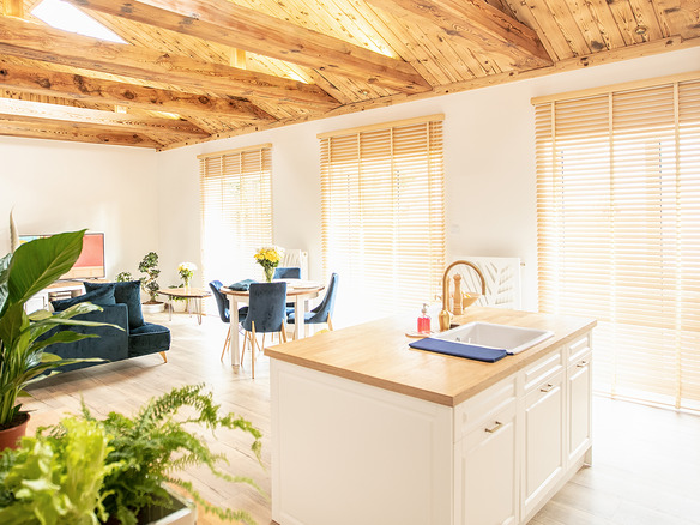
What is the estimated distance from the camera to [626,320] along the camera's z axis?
4.16 meters

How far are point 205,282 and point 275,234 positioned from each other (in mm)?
1703

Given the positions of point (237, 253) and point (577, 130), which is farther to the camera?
point (237, 253)

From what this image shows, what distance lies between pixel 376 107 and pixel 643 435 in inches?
152

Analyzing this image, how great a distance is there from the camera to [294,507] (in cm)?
232

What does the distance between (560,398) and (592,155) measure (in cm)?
239

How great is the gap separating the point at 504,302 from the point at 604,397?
1.06 m

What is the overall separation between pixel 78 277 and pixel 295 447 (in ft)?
22.5

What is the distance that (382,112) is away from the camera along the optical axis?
18.6 feet

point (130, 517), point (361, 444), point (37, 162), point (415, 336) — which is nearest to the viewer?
point (130, 517)

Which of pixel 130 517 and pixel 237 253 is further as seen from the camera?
pixel 237 253

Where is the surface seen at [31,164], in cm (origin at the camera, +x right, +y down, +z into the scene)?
(-451, -138, 764)

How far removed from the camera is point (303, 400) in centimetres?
225

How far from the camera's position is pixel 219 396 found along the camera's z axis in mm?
4369

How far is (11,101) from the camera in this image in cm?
606

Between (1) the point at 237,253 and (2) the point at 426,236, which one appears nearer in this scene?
(2) the point at 426,236

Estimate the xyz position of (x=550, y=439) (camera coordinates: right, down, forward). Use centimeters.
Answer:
(92, 82, 252)

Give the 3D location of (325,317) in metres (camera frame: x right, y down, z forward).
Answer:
(-0.25, 0.56, 5.54)

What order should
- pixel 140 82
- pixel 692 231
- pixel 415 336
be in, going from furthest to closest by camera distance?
pixel 140 82 → pixel 692 231 → pixel 415 336

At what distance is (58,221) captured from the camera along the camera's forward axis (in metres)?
7.91

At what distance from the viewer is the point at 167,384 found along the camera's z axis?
4760 mm

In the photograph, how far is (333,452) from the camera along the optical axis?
2148mm

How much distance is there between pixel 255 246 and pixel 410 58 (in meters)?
3.36
